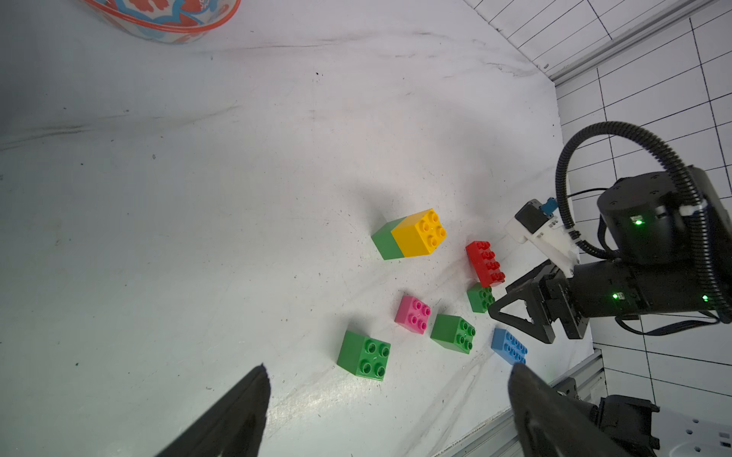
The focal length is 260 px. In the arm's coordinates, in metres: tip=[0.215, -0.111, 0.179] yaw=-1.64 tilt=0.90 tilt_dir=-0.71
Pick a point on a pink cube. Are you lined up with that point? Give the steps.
Pink cube: at (413, 315)
Where the gripper would land if it went straight down: (265, 325)
Offset right in the image ≈ 0.152 m
Offset up in the image ≈ 0.002 m
Image right, in the arm's axes = (cos(yaw), sin(yaw)) = (cos(-1.64), sin(-1.64)) = (-0.069, -0.998)
Image up, in the arm's axes = (-sin(yaw), cos(yaw)) = (0.998, -0.069)
Move = offset right · image right + offset up · image up = 0.152 · (-0.069, -0.998) + 0.002 · (0.998, -0.069) = (-0.008, -0.152) m
New position = tip + move = (0.215, -0.111) + (-0.008, -0.152) = (0.207, -0.263) m
Distance to move = √((-0.008)² + (-0.152)²) = 0.152 m
Lined up (within 0.02 m)? 0.152 ≥ 0.02, so no
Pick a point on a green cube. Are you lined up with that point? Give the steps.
Green cube: at (364, 353)
Where the gripper would land if it went straight down: (265, 325)
Offset right in the image ≈ 0.077 m
Offset up in the image ≈ -0.025 m
Image right, in the arm's axes = (cos(yaw), sin(yaw)) = (cos(-1.64), sin(-1.64)) = (-0.069, -0.998)
Image up, in the arm's axes = (-sin(yaw), cos(yaw)) = (0.998, -0.069)
Move = offset right · image right + offset up · image up = 0.077 · (-0.069, -0.998) + (-0.025) · (0.998, -0.069) = (-0.030, -0.075) m
New position = tip + move = (0.215, -0.111) + (-0.030, -0.075) = (0.185, -0.186) m
Distance to move = √((-0.030)² + (-0.075)²) = 0.081 m
Lined up (within 0.02 m)? 0.081 ≥ 0.02, so no
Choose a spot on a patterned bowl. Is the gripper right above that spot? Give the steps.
Patterned bowl: at (166, 21)
Where the gripper would land if it went straight down: (265, 325)
Offset right in the image ≈ -0.096 m
Offset up in the image ≈ 0.222 m
Image right, in the arm's axes = (cos(yaw), sin(yaw)) = (cos(-1.64), sin(-1.64)) = (-0.069, -0.998)
Image up, in the arm's axes = (-sin(yaw), cos(yaw)) = (0.998, -0.069)
Move = offset right · image right + offset up · image up = -0.096 · (-0.069, -0.998) + 0.222 · (0.998, -0.069) = (0.228, 0.080) m
New position = tip + move = (0.215, -0.111) + (0.228, 0.080) = (0.443, -0.031) m
Distance to move = √(0.228² + 0.080²) = 0.242 m
Lined up (within 0.02 m)? 0.242 ≥ 0.02, so no
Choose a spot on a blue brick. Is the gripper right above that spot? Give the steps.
Blue brick: at (504, 343)
Where the gripper would land if it went straight down: (265, 325)
Offset right in the image ≈ 0.339 m
Offset up in the image ≈ -0.048 m
Image right, in the arm's axes = (cos(yaw), sin(yaw)) = (cos(-1.64), sin(-1.64)) = (-0.069, -0.998)
Image up, in the arm's axes = (-sin(yaw), cos(yaw)) = (0.998, -0.069)
Move = offset right · image right + offset up · image up = 0.339 · (-0.069, -0.998) + (-0.048) · (0.998, -0.069) = (-0.071, -0.335) m
New position = tip + move = (0.215, -0.111) + (-0.071, -0.335) = (0.144, -0.446) m
Distance to move = √((-0.071)² + (-0.335)²) = 0.342 m
Lined up (within 0.02 m)? 0.342 ≥ 0.02, so no
